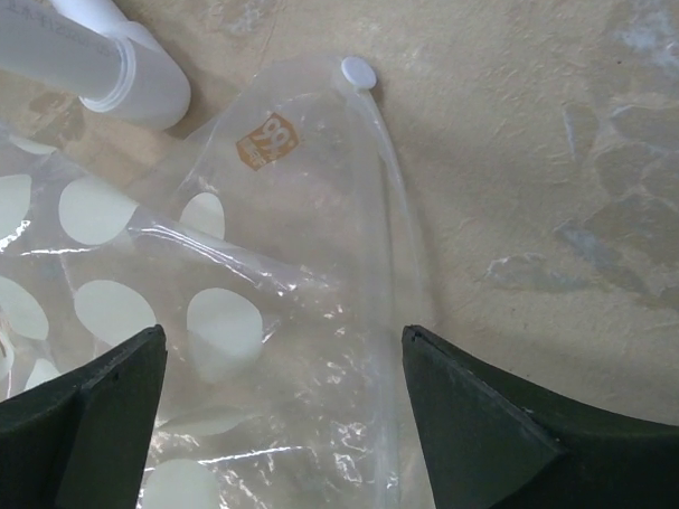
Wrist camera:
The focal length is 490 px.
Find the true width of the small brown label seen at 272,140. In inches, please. 0.8
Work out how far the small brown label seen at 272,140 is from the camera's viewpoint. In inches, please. 6.6
